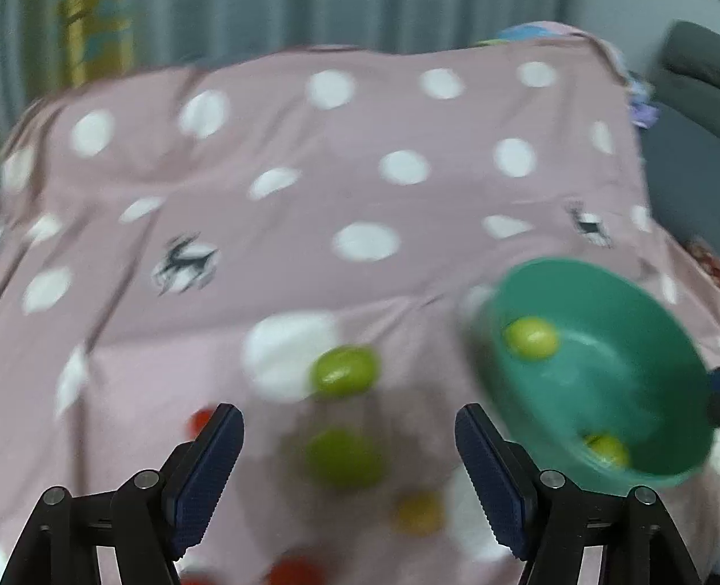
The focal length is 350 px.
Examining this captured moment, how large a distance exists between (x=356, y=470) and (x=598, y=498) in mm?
146

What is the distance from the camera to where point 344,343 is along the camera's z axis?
26.4 cm

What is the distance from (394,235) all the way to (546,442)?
0.291m

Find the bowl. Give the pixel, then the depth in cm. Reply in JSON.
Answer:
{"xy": [640, 325], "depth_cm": 25.0}

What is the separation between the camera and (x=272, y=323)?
0.251 m

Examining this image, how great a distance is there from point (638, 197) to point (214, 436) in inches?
30.54

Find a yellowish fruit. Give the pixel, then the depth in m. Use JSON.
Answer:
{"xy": [419, 513], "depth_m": 0.168}

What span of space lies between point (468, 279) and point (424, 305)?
0.318ft

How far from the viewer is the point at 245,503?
0.177 metres

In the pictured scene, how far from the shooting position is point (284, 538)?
163 millimetres

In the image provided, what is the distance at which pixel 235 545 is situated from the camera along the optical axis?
0.156 metres

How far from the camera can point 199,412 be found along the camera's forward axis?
0.659ft

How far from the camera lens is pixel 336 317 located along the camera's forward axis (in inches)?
10.43

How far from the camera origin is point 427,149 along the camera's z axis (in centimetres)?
53.2

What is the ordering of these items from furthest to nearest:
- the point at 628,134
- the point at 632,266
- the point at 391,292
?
the point at 628,134
the point at 632,266
the point at 391,292

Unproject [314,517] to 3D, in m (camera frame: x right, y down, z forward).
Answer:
(-0.026, 0.132, 0.175)

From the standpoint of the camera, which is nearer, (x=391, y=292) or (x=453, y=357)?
(x=453, y=357)

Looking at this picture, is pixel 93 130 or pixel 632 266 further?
pixel 632 266

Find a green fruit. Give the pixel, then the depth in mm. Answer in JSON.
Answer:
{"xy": [346, 459], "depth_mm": 183}

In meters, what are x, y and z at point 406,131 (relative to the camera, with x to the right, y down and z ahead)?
(0.076, -0.263, 0.529)
